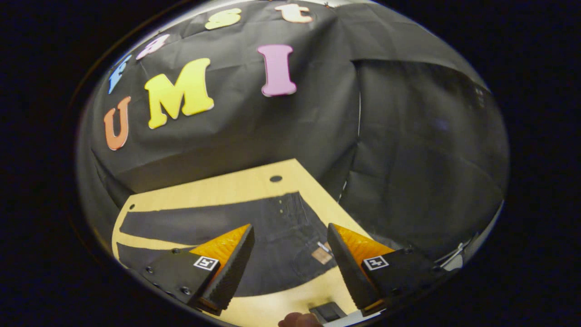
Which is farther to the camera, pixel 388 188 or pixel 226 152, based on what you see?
pixel 388 188

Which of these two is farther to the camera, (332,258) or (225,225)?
(225,225)

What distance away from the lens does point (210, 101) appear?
44.0 centimetres

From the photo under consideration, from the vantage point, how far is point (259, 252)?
291 mm

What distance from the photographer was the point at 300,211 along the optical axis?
41.2 cm

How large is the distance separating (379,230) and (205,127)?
127.2cm

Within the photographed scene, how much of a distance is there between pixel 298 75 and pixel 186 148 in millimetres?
593

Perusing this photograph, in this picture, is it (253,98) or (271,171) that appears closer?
(253,98)

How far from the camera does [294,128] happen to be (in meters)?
0.646

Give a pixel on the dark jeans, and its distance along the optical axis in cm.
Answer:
[272, 240], 32.1 cm

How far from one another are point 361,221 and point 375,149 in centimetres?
63.6

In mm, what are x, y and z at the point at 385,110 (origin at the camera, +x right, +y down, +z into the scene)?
(486, -335, 583)

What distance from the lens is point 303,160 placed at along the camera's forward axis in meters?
0.751

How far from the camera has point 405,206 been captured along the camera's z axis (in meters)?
0.660

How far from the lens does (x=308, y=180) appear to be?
0.571 meters

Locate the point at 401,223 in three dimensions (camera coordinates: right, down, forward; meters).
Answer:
(0.728, 0.423, 0.690)

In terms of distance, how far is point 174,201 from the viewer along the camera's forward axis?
1.532ft

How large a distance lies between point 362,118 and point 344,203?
69.6 cm
